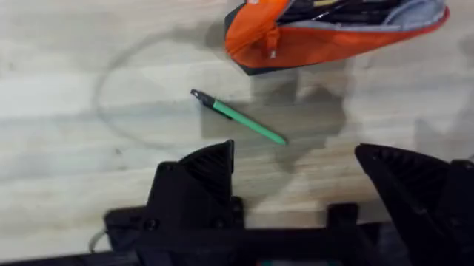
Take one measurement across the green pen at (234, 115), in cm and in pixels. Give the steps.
True size ≈ 14.7 cm
Opposite edges: (190, 92), (286, 142)
Size in the image = √((286 - 190)² + (142 - 92)²) = 108 px
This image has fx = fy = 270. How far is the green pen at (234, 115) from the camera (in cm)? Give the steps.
Depth = focal length × true size / size in the image = 270 × 14.7 / 108 = 36.8 cm
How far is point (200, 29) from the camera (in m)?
0.337
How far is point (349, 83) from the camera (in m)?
0.363
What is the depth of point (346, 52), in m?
0.298
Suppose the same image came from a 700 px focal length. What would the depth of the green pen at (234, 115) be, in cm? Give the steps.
Depth = focal length × true size / size in the image = 700 × 14.7 / 108 = 95.3 cm
